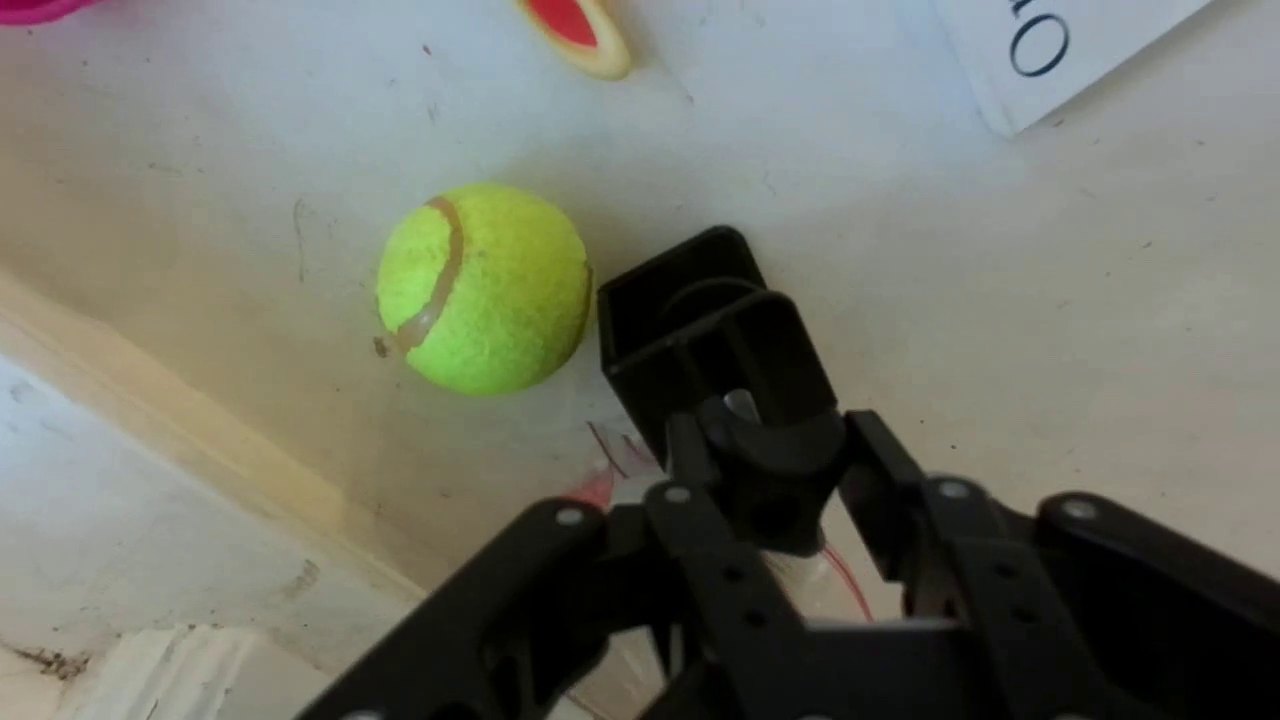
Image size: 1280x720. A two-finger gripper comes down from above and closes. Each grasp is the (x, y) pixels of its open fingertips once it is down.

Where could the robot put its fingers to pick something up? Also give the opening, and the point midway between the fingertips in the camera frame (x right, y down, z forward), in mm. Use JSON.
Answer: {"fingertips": [[348, 242], [622, 313]], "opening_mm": 82, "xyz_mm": [-46, -26, 218]}

